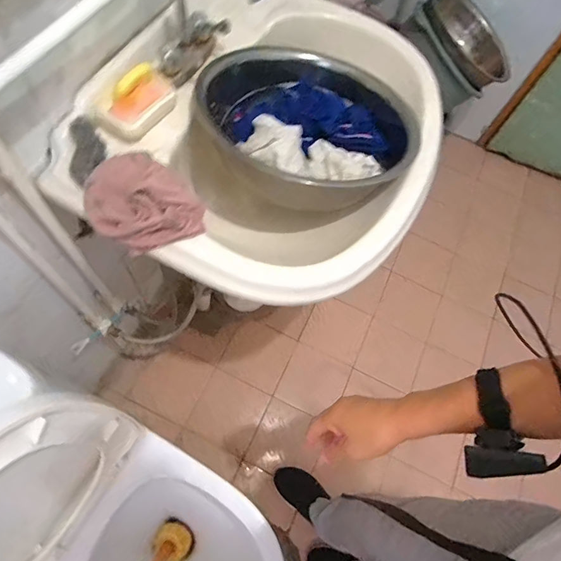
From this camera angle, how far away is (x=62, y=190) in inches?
23.45

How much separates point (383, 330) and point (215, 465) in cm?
72.6

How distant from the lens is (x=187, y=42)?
68.8 centimetres

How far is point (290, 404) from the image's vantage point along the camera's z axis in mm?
1305

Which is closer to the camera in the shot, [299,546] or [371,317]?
[299,546]

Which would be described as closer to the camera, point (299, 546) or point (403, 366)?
point (299, 546)

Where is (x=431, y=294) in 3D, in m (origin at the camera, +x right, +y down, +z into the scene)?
(0.562, 0.053, 1.471)

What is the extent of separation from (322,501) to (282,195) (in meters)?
0.91

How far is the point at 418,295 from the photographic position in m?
1.48

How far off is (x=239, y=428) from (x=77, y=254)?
771mm

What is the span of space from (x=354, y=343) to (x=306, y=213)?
2.745 feet

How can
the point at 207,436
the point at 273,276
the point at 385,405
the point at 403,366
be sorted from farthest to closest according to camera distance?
the point at 403,366 → the point at 207,436 → the point at 273,276 → the point at 385,405

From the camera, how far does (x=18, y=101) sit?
522 millimetres

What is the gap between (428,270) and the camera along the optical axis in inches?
58.26

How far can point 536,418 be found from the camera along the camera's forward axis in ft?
1.31

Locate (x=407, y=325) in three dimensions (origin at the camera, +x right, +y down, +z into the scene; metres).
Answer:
(0.465, 0.162, 1.446)

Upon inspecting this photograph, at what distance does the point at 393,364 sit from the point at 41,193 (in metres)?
1.17

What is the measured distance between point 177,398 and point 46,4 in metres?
1.07

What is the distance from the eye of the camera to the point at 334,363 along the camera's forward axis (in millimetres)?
1373

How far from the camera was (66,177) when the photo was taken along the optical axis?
583mm

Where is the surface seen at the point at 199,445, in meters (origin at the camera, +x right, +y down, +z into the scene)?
(-0.250, 0.510, 1.228)

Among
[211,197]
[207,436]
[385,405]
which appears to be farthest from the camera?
[207,436]
